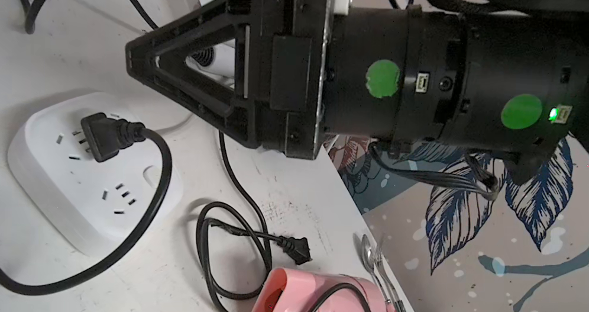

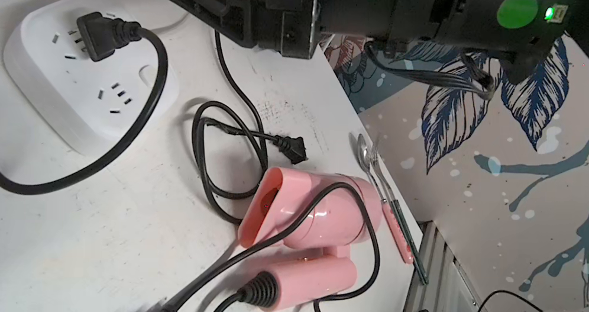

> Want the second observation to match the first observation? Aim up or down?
up
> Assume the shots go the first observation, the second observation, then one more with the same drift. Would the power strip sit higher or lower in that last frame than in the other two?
higher
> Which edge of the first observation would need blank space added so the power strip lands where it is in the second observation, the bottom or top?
bottom
